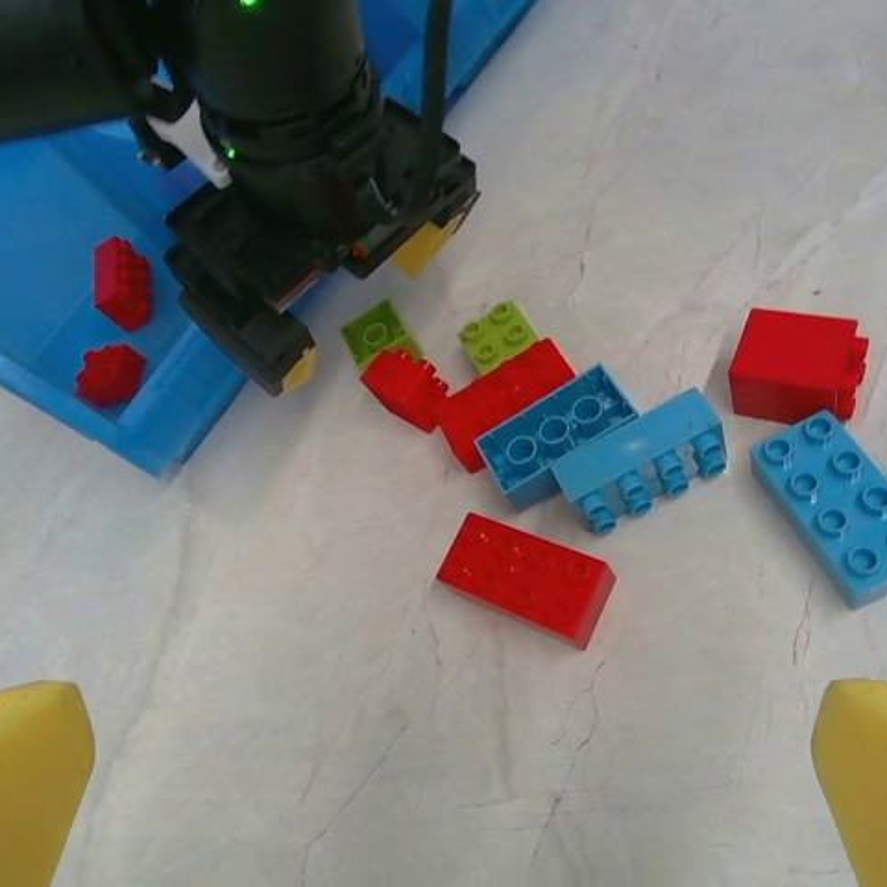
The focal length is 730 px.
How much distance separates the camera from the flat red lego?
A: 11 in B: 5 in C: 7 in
A
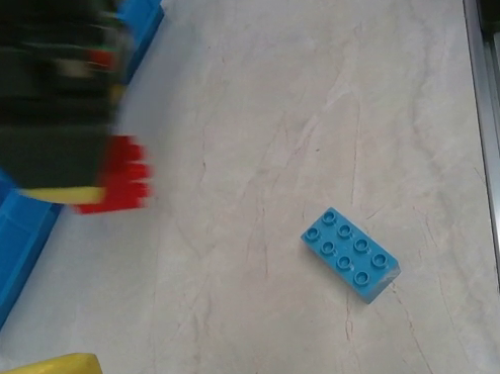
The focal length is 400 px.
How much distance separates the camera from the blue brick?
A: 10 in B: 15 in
A
